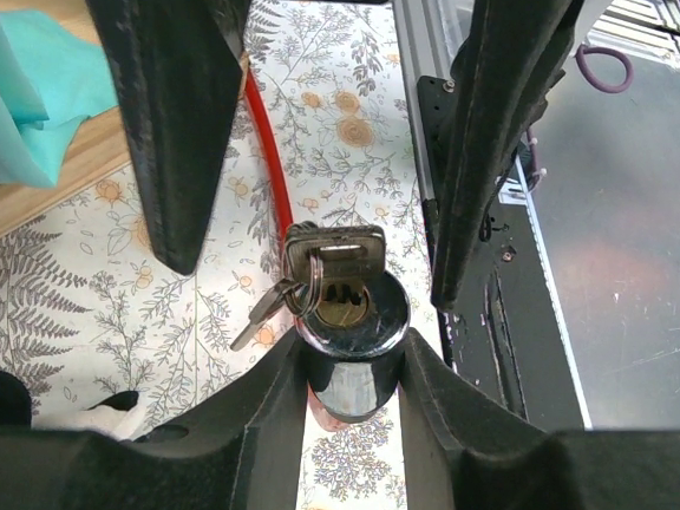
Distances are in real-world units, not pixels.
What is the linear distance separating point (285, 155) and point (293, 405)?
41.0 cm

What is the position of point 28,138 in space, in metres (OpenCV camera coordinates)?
(-0.205, -0.077, 0.345)

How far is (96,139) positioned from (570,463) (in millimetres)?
414

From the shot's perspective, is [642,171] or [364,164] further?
[642,171]

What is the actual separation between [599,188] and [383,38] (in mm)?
313

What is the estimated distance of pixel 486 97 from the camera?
0.081m

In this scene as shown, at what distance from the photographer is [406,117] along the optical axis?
1.831 feet

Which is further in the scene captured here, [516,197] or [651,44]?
[651,44]

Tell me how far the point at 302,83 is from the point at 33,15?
244mm

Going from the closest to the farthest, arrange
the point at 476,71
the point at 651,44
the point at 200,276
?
the point at 476,71
the point at 200,276
the point at 651,44

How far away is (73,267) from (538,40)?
0.382m

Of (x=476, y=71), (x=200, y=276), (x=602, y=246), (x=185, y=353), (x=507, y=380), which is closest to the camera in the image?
(x=476, y=71)

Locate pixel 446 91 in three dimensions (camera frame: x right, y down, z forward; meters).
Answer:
(0.124, -0.188, 0.585)

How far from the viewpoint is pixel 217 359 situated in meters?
0.377

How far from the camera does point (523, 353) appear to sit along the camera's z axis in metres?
0.448

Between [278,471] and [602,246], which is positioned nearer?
[278,471]

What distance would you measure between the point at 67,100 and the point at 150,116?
398 millimetres

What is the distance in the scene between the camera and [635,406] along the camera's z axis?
0.454 m

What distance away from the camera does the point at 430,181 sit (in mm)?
523

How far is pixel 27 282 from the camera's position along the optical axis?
36.7 centimetres

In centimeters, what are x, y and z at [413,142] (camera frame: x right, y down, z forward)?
(8.0, -12.0, 54.4)

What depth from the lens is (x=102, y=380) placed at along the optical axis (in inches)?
13.75

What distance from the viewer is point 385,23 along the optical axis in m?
0.629
